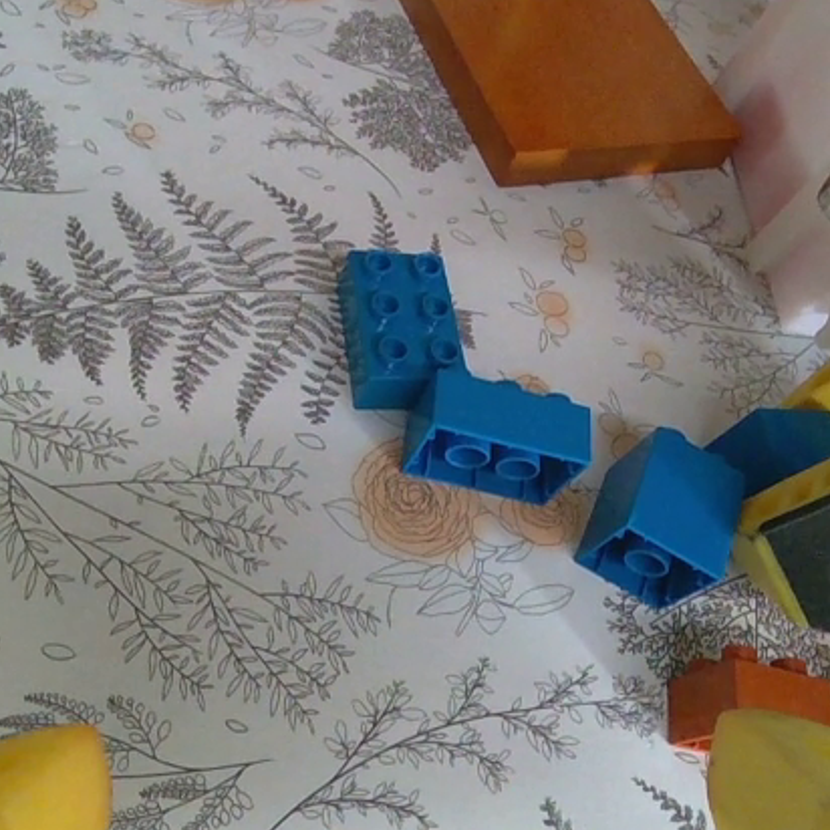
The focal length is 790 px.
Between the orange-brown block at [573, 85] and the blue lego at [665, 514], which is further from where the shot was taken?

It's the orange-brown block.

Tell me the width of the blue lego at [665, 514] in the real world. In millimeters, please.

Maybe 44 mm.

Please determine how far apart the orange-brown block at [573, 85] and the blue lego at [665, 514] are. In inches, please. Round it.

Looks like 8 in.

